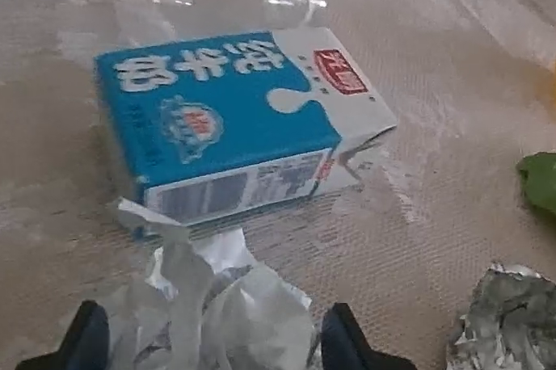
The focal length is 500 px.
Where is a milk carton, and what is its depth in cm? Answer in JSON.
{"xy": [238, 126], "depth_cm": 17.0}
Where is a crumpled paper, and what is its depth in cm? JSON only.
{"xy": [214, 344], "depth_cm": 11.4}
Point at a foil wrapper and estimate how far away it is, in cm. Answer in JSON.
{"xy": [517, 348], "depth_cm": 17.4}
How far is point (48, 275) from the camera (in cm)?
17.4
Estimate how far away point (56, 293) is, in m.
0.171
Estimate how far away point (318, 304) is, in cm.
17.9
